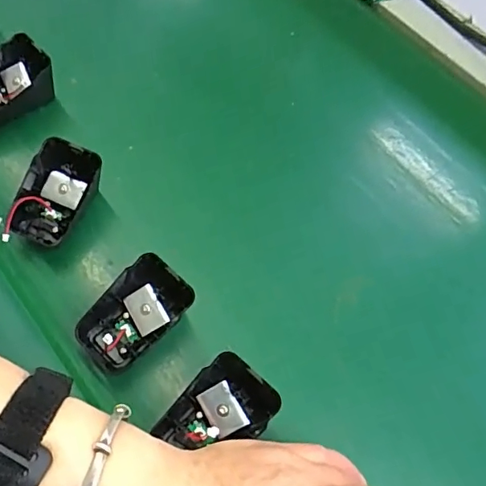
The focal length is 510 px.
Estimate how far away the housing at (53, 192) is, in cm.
34.4
